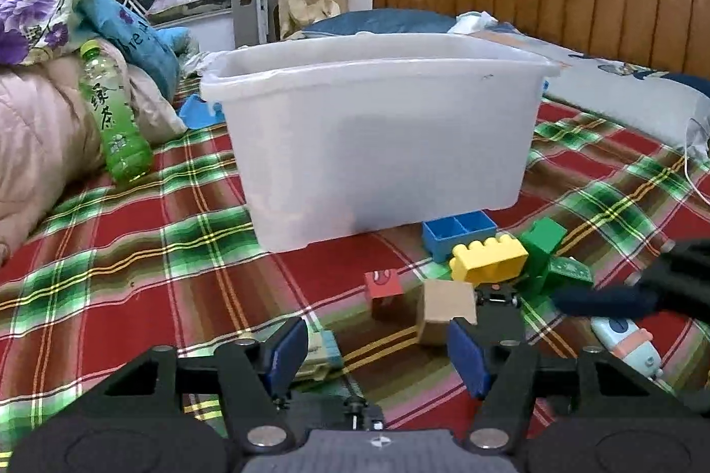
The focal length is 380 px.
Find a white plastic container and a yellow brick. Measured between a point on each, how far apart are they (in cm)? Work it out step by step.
White plastic container: at (377, 133), depth ~ 24.6 cm
Yellow brick: at (488, 261), depth ~ 23.1 cm
Difference across the image ~ 11.0 cm
Depth difference = 24.6 - 23.1 = 1.5 cm
Straight-line distance = sqrt(difference across the image**2 + depth difference**2) = sqrt(11.0**2 + 1.5**2) = 11.1 cm
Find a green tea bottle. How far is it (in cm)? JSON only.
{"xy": [117, 118], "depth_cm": 37.0}
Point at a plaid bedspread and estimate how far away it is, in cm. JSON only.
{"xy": [124, 245], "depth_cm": 29.0}
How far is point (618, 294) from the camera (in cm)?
14.7
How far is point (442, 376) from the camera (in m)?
0.20
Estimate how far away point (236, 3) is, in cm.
171.4
